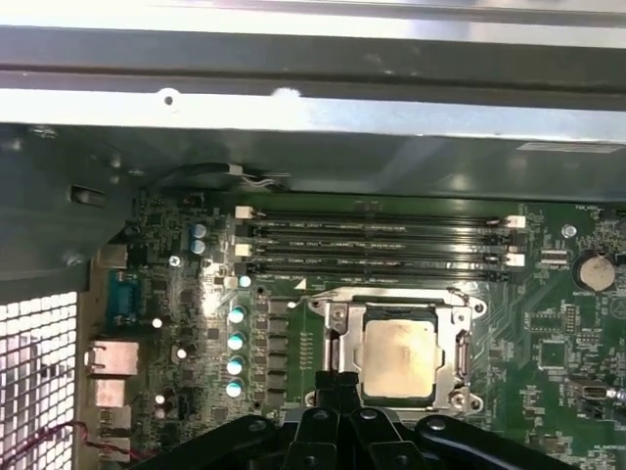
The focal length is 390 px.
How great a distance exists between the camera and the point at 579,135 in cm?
7.6

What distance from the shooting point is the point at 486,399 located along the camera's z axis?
0.733 ft

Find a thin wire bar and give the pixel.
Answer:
(305, 298)

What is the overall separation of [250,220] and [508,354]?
0.167 metres

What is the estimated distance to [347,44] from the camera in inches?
2.92

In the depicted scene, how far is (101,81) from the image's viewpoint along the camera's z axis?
2.96 inches

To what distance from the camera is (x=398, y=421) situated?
11.2cm

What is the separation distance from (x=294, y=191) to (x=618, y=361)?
0.699 ft

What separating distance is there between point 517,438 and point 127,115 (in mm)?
257

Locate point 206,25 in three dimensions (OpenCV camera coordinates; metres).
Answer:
(-0.020, -0.041, 0.074)

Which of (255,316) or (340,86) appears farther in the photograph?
(255,316)

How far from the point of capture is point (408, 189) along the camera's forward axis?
0.689ft

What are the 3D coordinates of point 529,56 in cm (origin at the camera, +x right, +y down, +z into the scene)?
(4.2, -3.5, 7.4)

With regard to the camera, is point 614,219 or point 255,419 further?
point 614,219

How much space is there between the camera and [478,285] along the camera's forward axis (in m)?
0.224

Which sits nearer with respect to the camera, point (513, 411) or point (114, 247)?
point (114, 247)

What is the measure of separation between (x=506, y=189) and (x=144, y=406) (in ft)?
0.754

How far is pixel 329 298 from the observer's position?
0.728 ft
